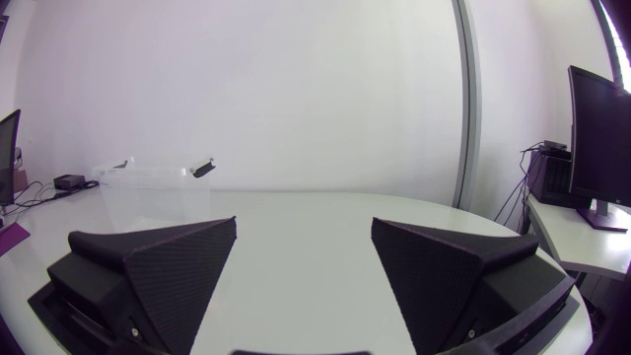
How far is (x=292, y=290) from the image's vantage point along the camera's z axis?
0.315 m

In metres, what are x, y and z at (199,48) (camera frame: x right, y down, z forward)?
(-0.400, -0.440, 0.689)

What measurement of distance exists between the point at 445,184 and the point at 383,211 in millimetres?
452

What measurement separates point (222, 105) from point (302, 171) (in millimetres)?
376

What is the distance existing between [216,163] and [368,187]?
0.579m

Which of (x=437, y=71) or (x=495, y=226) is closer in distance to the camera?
(x=495, y=226)

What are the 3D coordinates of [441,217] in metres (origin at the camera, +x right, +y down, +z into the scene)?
(0.390, 0.149, 0.556)

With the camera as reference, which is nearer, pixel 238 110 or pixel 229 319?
pixel 229 319

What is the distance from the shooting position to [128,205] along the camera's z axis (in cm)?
36.6

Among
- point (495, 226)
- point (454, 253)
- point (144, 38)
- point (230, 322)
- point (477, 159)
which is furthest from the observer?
point (144, 38)

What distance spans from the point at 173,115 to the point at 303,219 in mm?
625

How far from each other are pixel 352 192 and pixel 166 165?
64.1cm

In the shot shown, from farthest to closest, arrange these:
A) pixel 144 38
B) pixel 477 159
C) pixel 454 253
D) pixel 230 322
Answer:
pixel 144 38 > pixel 477 159 > pixel 230 322 > pixel 454 253

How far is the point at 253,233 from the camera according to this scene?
19.67 inches

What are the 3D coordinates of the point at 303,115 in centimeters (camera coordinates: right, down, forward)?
(-1.2, -17.5, 76.6)

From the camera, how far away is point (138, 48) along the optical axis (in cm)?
66.1

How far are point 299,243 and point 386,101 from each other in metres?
0.595

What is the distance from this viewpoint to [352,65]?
0.734 m

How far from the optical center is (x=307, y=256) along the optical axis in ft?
1.349

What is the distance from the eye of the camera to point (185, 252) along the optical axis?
62mm

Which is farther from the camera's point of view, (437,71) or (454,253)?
(437,71)

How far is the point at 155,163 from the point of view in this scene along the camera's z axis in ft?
1.668

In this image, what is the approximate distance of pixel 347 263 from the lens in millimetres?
387
